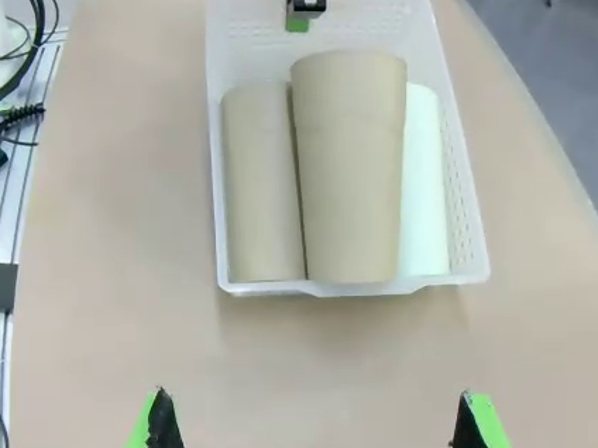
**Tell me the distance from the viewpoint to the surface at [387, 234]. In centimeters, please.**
34.5 cm

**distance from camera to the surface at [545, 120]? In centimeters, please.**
200.3 cm

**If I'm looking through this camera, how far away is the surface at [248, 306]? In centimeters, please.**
42.1 cm

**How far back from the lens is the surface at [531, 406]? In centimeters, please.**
39.4 cm

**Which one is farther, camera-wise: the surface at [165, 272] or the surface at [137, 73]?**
the surface at [137, 73]

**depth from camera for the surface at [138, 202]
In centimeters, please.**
46.7 cm

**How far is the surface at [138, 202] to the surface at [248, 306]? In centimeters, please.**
14.8 cm

